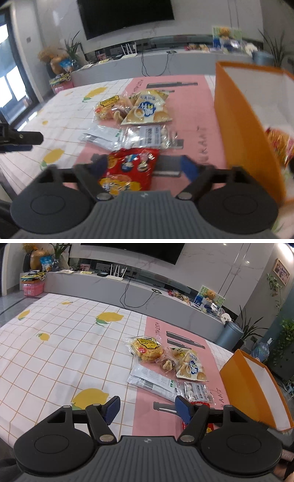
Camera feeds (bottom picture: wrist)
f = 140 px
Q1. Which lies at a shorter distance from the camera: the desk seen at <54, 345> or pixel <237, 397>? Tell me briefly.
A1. I'd say the desk seen at <54, 345>.

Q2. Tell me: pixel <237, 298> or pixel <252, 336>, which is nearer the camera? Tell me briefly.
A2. That would be pixel <237, 298>.

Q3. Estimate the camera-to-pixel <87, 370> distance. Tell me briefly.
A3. Estimated at 0.272 meters.

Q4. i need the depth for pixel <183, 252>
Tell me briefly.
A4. Roughly 1.149 meters from the viewpoint.

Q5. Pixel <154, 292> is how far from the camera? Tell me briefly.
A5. Roughly 1.332 meters from the viewpoint.

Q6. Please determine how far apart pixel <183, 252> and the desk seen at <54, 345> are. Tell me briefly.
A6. 1.673 meters

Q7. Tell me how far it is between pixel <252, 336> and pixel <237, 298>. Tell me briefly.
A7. About 0.795 meters.

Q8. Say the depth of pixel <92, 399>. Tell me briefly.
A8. Roughly 0.233 meters from the viewpoint.

